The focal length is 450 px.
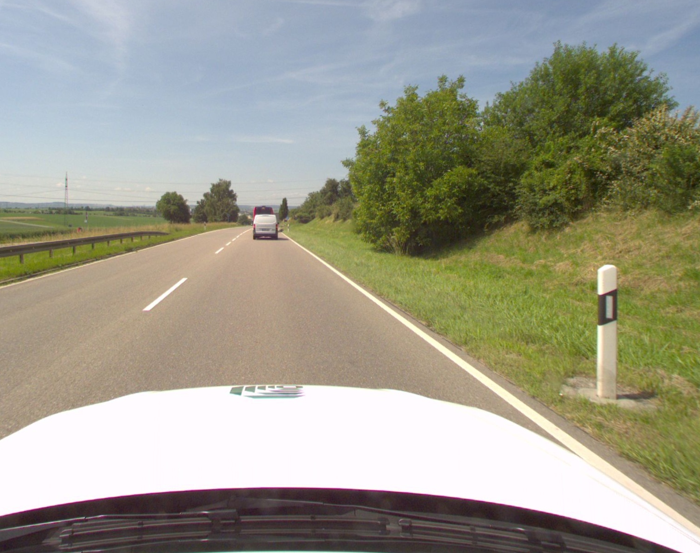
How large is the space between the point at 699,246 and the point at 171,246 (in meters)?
20.9

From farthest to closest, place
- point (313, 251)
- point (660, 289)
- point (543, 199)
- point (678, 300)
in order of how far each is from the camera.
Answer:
1. point (313, 251)
2. point (543, 199)
3. point (660, 289)
4. point (678, 300)

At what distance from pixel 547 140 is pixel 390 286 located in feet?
45.2

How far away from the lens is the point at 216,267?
13.5 m

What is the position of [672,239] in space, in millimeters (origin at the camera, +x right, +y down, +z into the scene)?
(6457, -854, 10767)

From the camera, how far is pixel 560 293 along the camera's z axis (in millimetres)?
10006

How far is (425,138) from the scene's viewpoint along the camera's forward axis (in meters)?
20.6

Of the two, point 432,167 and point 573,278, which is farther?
point 432,167

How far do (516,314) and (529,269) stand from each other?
638cm

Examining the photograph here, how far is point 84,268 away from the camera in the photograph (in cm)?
1267

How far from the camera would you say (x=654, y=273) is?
32.8 ft

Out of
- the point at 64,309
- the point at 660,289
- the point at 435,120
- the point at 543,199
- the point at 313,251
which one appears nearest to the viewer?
the point at 64,309

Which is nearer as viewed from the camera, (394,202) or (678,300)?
(678,300)

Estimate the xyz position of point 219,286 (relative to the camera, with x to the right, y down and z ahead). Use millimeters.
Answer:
(-2995, 238, 9940)

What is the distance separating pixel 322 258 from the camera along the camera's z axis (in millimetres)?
17217

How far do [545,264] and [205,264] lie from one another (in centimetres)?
975

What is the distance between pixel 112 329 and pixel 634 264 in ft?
33.7

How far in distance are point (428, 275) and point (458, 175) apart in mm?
7669

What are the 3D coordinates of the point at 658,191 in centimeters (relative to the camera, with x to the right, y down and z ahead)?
(753, -223, 1292)

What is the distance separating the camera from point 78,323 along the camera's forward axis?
602 cm

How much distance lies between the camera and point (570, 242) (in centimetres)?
1346

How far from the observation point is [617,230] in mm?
12670

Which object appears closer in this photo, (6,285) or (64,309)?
(64,309)
